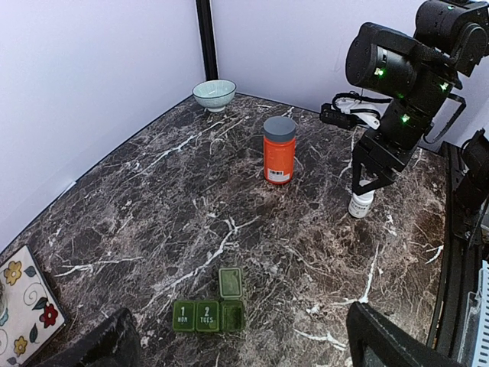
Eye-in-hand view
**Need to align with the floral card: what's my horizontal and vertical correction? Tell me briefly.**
The offset is 322 mm to the left and 217 mm down.

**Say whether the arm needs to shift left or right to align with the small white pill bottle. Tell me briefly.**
Right for the small white pill bottle.

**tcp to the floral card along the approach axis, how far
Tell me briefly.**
Close to 111 mm.

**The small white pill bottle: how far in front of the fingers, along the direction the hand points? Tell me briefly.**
I'd say 267 mm.

